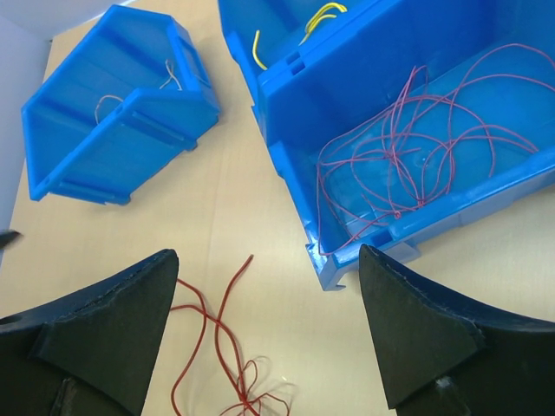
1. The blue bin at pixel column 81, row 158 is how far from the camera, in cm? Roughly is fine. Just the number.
38
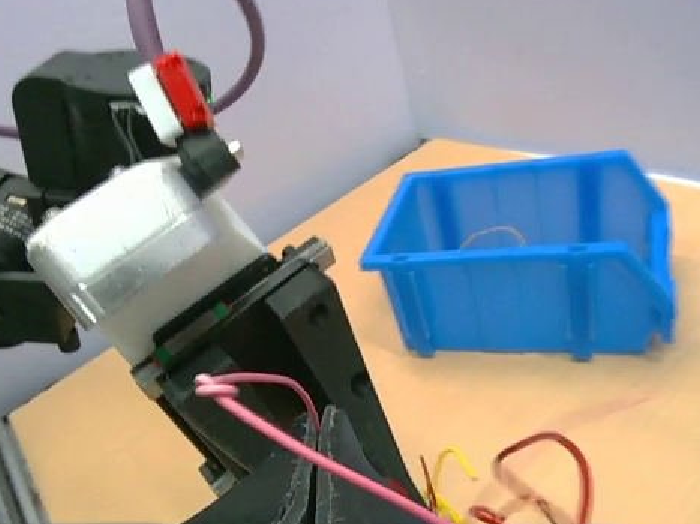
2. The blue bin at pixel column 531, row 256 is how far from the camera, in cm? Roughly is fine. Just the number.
43
